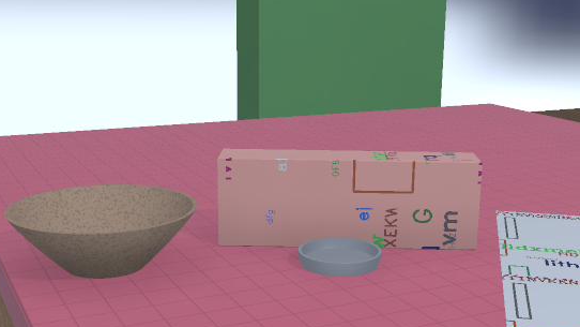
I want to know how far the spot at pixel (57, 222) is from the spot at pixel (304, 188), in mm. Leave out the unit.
181
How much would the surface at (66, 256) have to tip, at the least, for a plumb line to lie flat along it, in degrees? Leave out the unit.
42
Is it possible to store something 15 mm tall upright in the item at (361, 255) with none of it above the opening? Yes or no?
No
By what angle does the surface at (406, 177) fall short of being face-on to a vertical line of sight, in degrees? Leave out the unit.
90
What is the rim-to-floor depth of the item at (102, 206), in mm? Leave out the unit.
37
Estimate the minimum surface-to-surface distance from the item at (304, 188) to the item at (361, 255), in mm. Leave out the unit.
5
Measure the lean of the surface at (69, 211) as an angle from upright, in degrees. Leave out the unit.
41
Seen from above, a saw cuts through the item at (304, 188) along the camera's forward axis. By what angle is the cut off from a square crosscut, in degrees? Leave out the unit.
2
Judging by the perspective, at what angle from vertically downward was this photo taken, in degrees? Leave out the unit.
78
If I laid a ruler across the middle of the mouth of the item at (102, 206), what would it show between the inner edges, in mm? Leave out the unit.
123
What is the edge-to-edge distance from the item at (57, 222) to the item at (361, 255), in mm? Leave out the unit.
78
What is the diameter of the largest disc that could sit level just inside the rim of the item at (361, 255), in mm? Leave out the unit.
55
